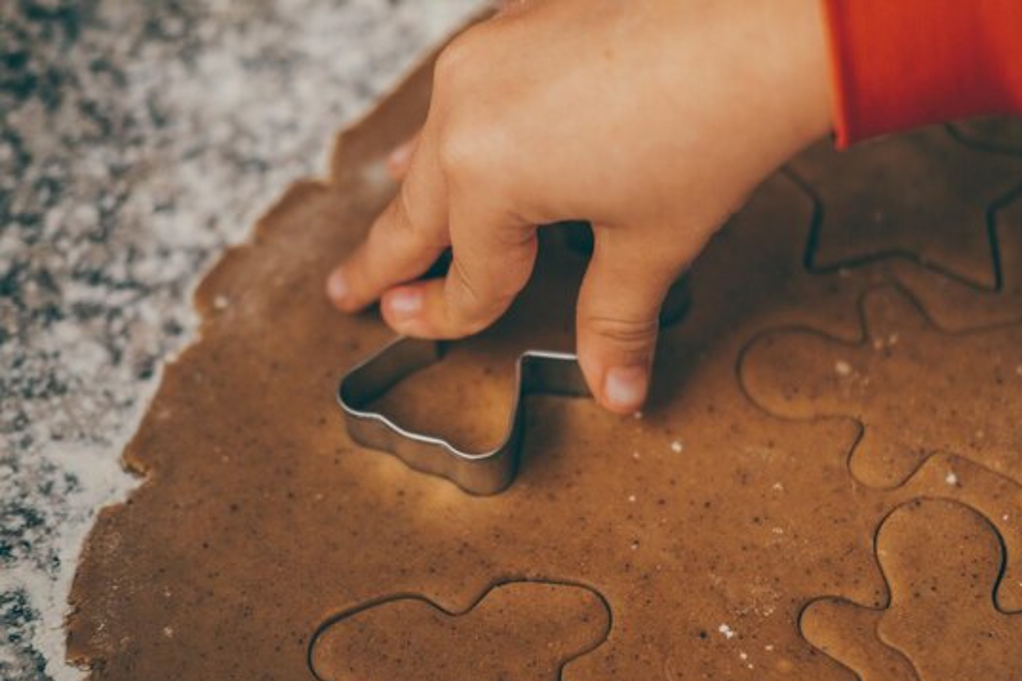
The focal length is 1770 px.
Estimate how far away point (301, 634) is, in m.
0.361
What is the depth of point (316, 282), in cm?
41.1
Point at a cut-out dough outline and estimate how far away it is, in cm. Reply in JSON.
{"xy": [950, 333], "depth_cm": 39.6}
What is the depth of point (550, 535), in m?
0.371
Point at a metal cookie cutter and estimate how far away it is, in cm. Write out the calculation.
Pixel: (442, 449)
Opposite edges: (351, 434), (686, 309)
Size in the image = √((686 - 351)² + (434 - 309)²) = 358 px
Real size ≈ 7.7 cm
Depth = focal length × real size / size in the image = 1770 × 7.7 / 358 = 38.1 cm
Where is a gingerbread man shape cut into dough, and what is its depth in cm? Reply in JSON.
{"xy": [935, 394], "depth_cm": 38.7}
